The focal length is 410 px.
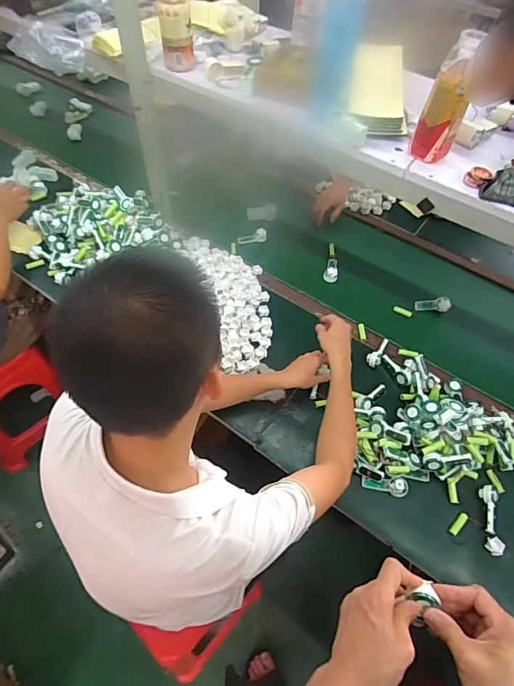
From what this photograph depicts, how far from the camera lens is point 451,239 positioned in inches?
53.45

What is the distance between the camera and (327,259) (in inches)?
50.26

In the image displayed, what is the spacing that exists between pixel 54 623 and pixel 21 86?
86.85 inches

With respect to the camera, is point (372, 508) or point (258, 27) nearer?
point (372, 508)

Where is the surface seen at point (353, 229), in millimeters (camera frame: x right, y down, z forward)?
(326, -385, 1372)

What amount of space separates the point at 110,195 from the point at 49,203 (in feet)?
0.772

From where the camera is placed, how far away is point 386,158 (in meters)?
0.770

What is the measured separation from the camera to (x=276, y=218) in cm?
132.8

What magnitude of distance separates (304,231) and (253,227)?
0.176 meters

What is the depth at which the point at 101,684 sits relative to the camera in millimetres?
1301

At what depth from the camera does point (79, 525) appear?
0.578 m

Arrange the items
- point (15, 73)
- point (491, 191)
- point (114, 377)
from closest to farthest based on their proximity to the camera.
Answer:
point (114, 377), point (491, 191), point (15, 73)

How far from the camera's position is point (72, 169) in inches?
59.17

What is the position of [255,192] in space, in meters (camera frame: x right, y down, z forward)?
(-0.006, -0.482, 1.298)

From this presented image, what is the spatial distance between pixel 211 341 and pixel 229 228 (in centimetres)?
96.2

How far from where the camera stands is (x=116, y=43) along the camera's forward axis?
97.8 centimetres

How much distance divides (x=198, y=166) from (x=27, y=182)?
24.73 inches

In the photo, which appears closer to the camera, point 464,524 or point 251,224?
point 464,524

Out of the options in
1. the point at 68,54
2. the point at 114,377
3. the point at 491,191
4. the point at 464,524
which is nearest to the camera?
the point at 114,377

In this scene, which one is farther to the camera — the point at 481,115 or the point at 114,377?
the point at 481,115

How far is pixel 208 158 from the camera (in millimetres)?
1250

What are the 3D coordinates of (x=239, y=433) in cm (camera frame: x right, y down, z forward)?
(-4.1, 21.0, 94.1)

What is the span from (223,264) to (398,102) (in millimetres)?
581
